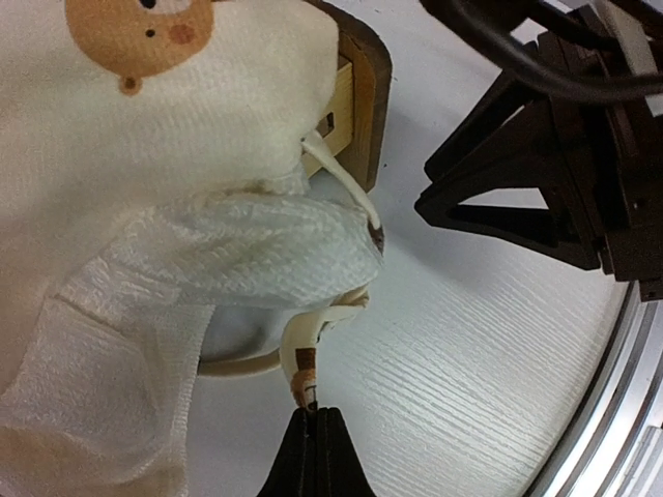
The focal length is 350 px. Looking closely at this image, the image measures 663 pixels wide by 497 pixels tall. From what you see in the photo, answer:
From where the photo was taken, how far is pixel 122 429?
0.104 m

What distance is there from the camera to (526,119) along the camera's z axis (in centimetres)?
9.0

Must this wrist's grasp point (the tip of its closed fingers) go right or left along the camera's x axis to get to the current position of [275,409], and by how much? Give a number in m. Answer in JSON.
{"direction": "left", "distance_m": 0.025}

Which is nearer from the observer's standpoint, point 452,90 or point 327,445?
point 327,445

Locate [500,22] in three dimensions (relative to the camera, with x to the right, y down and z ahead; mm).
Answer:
(48, -59, 73)

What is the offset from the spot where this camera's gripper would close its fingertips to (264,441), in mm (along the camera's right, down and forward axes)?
(-30, 54, 74)

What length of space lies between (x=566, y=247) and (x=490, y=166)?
0.149 feet

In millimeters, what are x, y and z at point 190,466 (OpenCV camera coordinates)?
(-76, 129, 165)

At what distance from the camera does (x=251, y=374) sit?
0.585ft

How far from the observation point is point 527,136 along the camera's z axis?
8.7 cm

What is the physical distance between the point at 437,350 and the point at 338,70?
0.474 feet

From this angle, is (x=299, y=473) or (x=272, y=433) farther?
(x=272, y=433)

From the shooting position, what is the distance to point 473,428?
161 millimetres

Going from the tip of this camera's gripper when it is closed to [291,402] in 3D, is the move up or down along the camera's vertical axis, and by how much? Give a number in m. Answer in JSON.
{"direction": "down", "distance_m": 0.031}

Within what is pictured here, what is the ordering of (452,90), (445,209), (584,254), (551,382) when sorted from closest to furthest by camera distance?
(584,254), (445,209), (551,382), (452,90)

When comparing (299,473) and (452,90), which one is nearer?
(299,473)

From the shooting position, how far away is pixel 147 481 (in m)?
0.107

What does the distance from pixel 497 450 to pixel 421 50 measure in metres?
0.275

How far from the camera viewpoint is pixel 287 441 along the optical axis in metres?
0.074

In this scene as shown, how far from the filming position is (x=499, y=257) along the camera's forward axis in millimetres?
187

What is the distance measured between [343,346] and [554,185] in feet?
0.427

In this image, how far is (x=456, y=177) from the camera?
120 mm

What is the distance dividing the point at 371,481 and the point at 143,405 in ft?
0.410

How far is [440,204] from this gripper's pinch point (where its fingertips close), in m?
0.095

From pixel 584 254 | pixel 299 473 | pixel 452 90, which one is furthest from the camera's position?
pixel 452 90

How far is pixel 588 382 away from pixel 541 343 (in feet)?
0.153

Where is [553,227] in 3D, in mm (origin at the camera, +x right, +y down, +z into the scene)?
(89, -6, 115)
